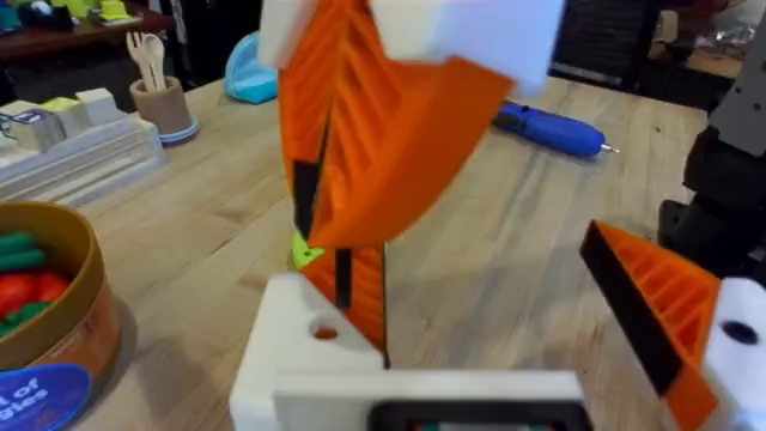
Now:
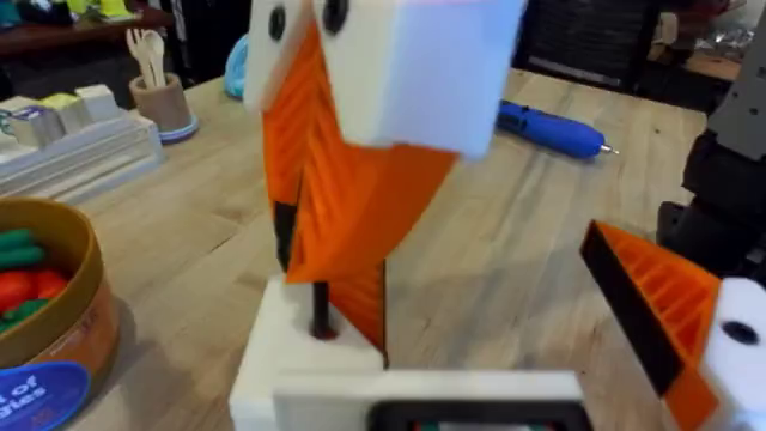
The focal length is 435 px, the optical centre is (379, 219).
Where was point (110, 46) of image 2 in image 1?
[110, 49]
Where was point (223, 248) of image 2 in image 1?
[223, 250]
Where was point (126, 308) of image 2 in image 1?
[127, 310]
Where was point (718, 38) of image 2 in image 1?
[719, 36]
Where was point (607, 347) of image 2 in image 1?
[608, 346]
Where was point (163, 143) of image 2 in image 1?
[163, 145]
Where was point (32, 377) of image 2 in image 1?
[34, 379]
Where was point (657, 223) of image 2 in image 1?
[658, 222]
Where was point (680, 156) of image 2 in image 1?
[681, 154]
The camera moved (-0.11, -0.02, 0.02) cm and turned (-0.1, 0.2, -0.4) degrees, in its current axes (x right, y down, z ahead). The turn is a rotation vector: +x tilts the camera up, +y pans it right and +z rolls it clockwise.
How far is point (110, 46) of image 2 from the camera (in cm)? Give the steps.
Same point in image 1: (110, 49)
Lens distortion: small
With the camera's turn undone = (110, 49) rotated by (0.1, -0.2, 0.4) degrees = (109, 46)
Disparity in x = 109 - 110 = -1 px, too small to triangulate
Depth ≈ 300.4 cm
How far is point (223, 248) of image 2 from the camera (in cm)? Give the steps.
Same point in image 1: (223, 250)
Lens distortion: small
With the camera's turn undone = (223, 250) rotated by (0.1, -0.2, 0.4) degrees = (221, 248)
Disparity in x = 221 - 223 = -2 px, too small to triangulate
Depth ≈ 41.5 cm
